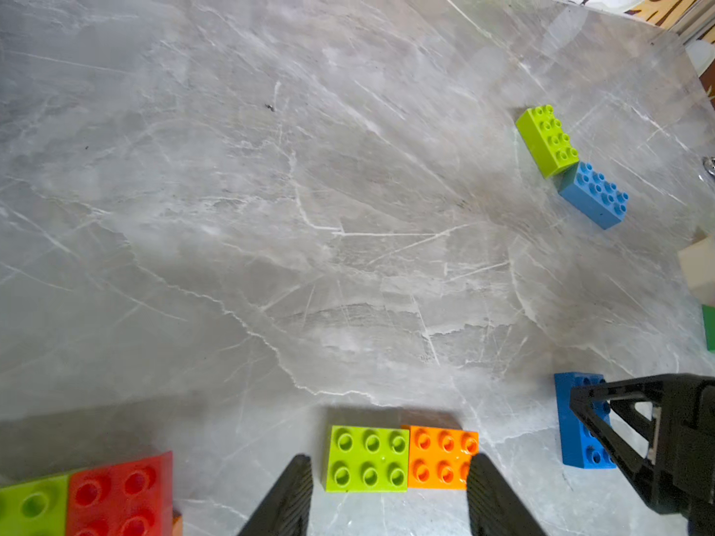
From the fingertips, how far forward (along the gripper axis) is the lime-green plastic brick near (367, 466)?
62 mm ahead.
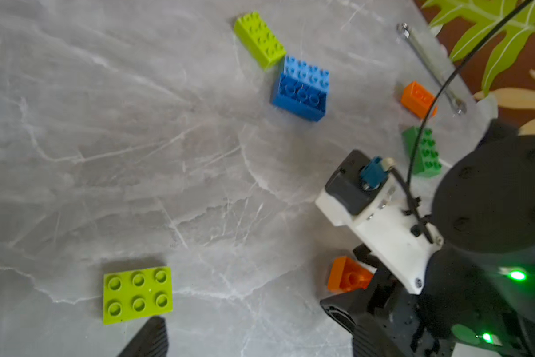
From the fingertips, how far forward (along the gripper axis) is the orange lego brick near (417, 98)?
370 mm ahead.
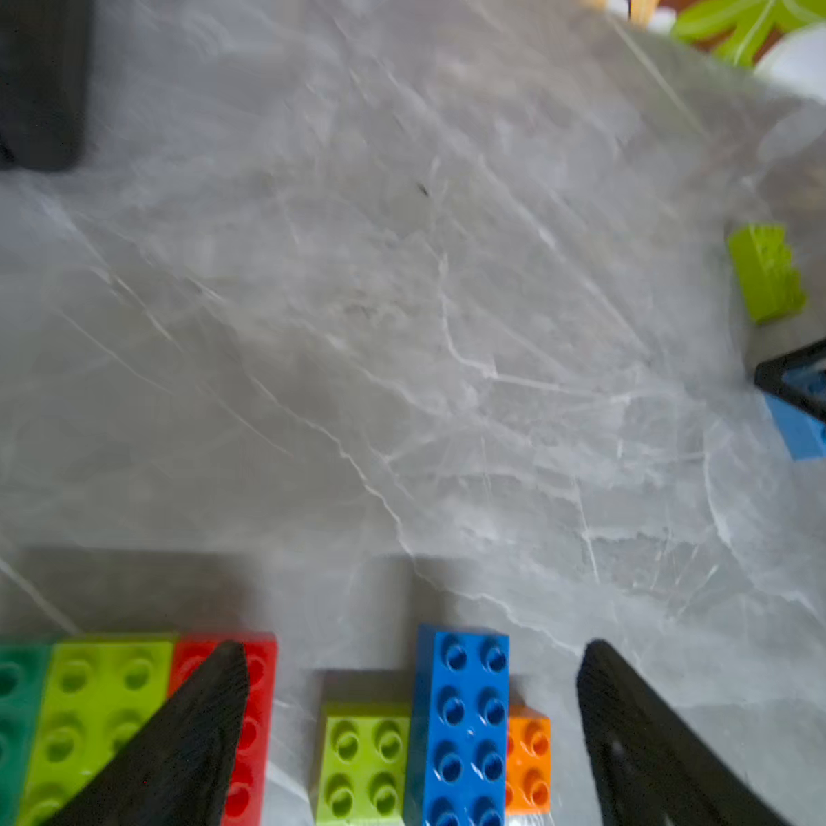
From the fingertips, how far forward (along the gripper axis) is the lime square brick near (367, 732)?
41 mm ahead.
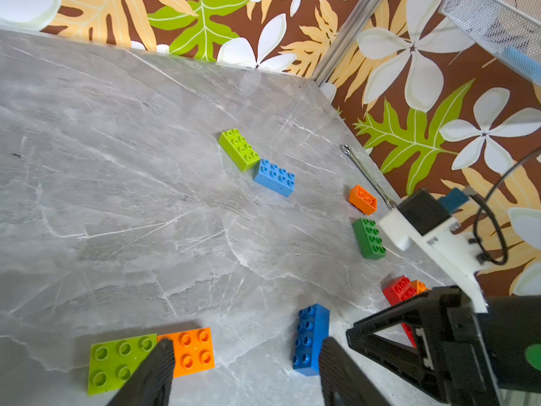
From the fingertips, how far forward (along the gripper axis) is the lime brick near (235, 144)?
314 mm ahead.
